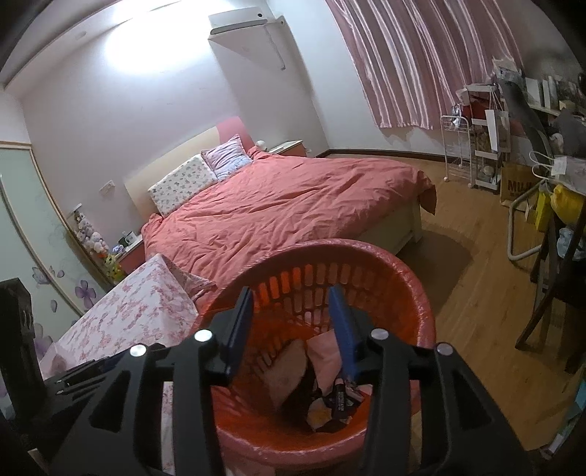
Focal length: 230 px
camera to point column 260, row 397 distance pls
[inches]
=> 11.3 inches
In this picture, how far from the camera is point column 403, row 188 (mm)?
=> 889 millimeters
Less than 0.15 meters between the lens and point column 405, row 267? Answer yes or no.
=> no
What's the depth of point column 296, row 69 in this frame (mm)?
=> 2469 millimeters
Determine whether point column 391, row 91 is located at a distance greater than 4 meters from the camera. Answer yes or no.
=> no
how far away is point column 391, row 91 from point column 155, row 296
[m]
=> 2.438 meters
